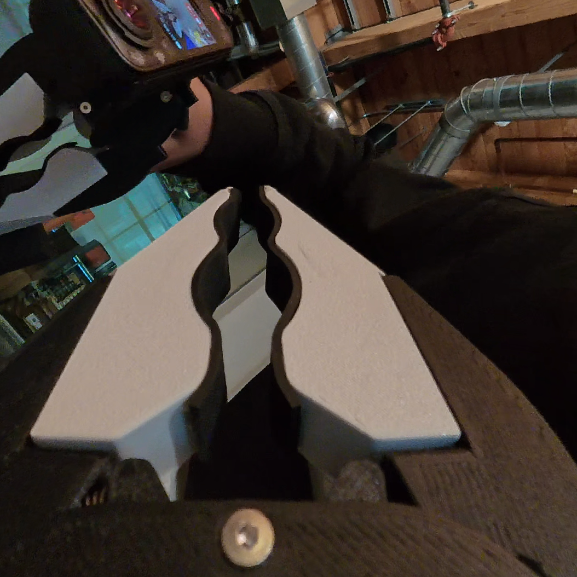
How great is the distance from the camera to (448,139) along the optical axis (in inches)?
94.05

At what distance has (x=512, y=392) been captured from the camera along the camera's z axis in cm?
7.7

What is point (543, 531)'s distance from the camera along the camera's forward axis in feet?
0.20

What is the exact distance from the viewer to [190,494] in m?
0.31

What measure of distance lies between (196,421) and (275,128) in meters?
0.31

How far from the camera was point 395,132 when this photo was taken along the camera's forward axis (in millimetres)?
3536

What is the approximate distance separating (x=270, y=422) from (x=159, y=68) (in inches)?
9.58

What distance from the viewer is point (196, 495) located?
0.31 m

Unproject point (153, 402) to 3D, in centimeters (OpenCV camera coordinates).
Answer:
(-2.2, 1.7, 7.0)

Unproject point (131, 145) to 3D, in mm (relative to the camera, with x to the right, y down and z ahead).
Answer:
(-84, -77, 222)

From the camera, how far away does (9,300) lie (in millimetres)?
4057

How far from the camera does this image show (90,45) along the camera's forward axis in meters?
0.13

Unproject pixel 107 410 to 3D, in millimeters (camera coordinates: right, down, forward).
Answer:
(-28, 18, 69)

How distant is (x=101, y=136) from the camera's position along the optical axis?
0.22m
